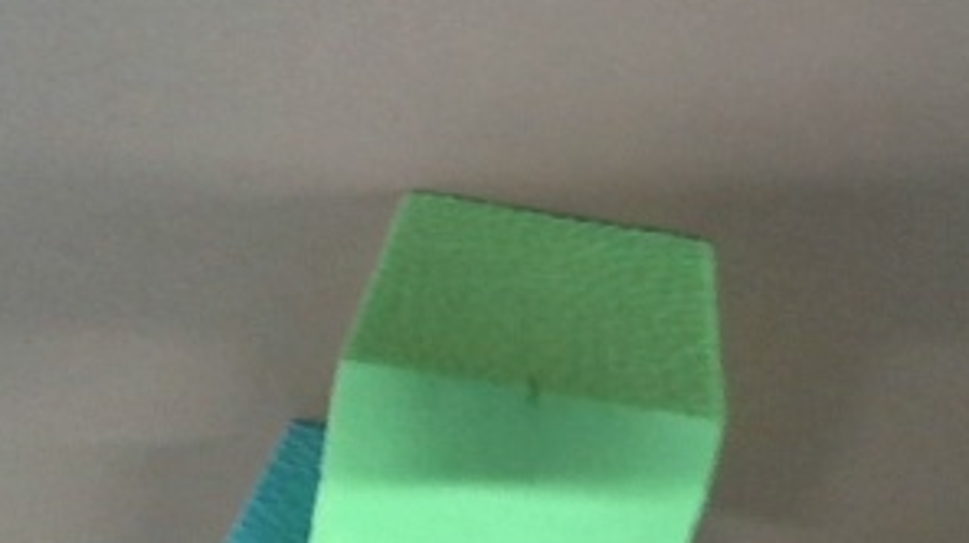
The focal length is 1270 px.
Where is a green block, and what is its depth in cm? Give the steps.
Location: (525, 426)
Opposite edges: (333, 417), (707, 480)
Size in the image = sqrt((707 - 333)^2 + (480 - 417)^2) = 379 px
Actual size: about 5.9 cm
Depth = focal length * actual size / size in the image = 1270 * 5.9 / 379 = 19.8 cm
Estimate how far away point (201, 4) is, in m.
0.235
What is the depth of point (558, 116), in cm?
23.8
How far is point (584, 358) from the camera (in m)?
0.202
